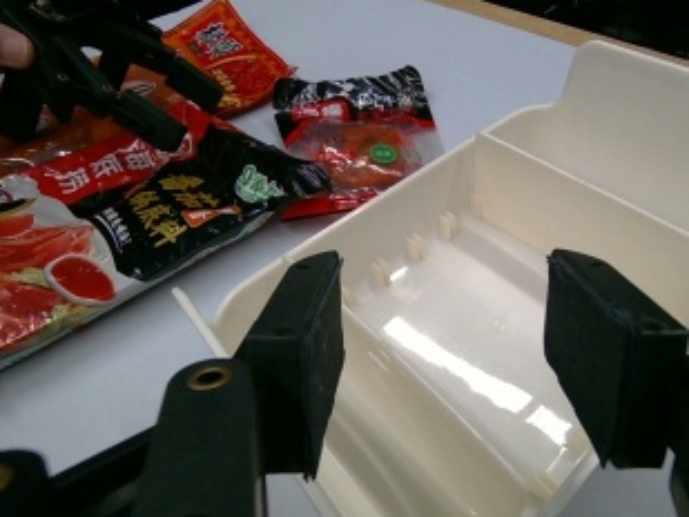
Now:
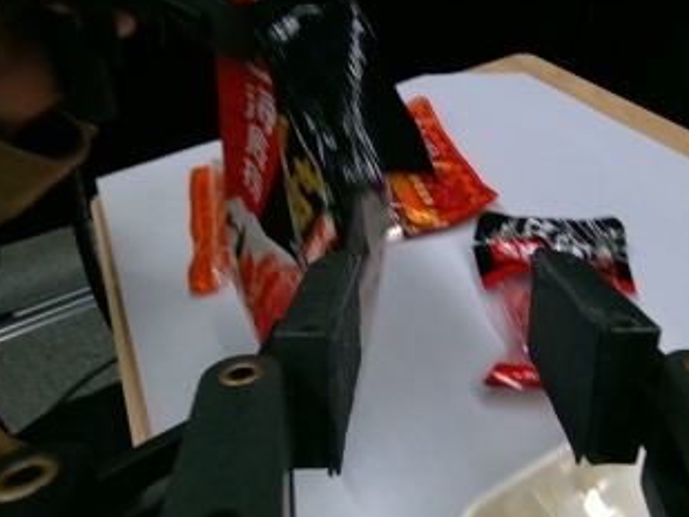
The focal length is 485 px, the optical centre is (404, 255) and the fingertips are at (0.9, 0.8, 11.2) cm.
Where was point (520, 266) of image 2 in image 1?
[318, 119]
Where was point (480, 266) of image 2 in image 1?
[281, 130]
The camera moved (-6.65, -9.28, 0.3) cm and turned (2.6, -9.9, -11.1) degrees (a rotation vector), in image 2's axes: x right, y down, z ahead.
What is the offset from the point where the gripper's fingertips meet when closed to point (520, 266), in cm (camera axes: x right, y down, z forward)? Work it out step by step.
In image 1: (318, 119)
Lens distortion: small
With the camera's turn undone = (318, 119) rotated by (-2.6, 9.9, 11.1) degrees = (428, 138)
Shift in y = 138 - 266 = -128 px
Pixels from centre = 138 - 255 = -117 px
Depth = (focal length * move down - pixels from centre * move ahead) / shift = (485 * (-9.28) - (-117) * 0.3) / (-128) = (-4500.8 - (-35.1)) / (-128) = -4465.7 / (-128) = 34.9 cm
Right of the camera = (x - centre x) * depth / focal length = (520 - 404) * 34.9 / 485 = 8.3 cm
Down from the camera = (y - centre y) * depth / focal length = (266 - 255) * 34.9 / 485 = 0.8 cm
Offset = (right, down, depth) - fingertips = (8.3, 0.8, 34.9) - (0.9, 0.8, 11.2) = (7.4, 0.0, 23.7) cm
Between the fingers? no
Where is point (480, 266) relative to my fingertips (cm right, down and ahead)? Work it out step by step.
In image 1: (281, 130)
Lens distortion: small
With the camera's turn undone = (281, 130) rotated by (-2.6, 9.9, 11.1) degrees = (391, 143)
Shift in y = 143 - 266 = -123 px
Pixels from centre = 143 - 255 = -112 px
Depth = (focal length * move down - pixels from centre * move ahead) / shift = (485 * (-9.28) - (-112) * 0.3) / (-123) = (-4500.8 - (-33.6)) / (-123) = -4467.2 / (-123) = 36.3 cm
Right of the camera = (x - centre x) * depth / focal length = (480 - 404) * 36.3 / 485 = 5.7 cm
Down from the camera = (y - centre y) * depth / focal length = (266 - 255) * 36.3 / 485 = 0.8 cm
Offset = (right, down, depth) - fingertips = (5.7, 0.8, 36.3) - (0.9, 0.8, 11.2) = (4.8, 0.0, 25.1) cm
Between the fingers? no
